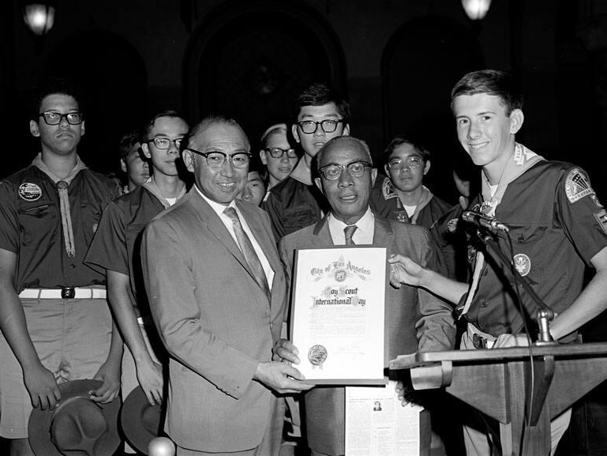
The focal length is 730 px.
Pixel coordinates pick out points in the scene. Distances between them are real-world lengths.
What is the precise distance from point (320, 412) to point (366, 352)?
1.38 feet

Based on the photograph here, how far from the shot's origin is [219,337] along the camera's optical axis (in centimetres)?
281

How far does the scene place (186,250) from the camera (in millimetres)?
2827

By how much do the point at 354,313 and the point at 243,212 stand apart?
70 cm

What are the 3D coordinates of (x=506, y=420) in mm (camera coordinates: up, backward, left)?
(-606, -2322, -641)

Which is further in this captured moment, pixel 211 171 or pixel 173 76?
pixel 173 76

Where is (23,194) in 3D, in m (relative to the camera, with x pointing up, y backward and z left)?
(0.17, -3.69, 1.41)

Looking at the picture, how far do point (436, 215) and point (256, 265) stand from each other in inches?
101

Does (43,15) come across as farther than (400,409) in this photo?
Yes

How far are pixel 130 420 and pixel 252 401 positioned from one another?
102cm

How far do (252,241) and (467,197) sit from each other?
2391 mm

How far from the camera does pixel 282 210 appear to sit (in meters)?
4.03

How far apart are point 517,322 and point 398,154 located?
105 inches

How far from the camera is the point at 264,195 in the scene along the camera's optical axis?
4.91 m

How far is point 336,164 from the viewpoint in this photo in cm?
323

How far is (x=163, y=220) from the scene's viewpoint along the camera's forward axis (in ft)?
9.41

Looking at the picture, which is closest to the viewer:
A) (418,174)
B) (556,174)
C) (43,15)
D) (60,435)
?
(556,174)

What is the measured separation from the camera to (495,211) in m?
2.87

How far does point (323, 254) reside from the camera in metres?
2.96

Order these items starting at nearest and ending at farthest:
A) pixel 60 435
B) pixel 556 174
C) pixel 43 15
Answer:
pixel 556 174 < pixel 60 435 < pixel 43 15

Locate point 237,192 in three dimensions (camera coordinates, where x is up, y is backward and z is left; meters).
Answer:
(0.15, -3.10, 0.28)

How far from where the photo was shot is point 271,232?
326 centimetres

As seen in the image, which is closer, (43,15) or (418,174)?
(418,174)
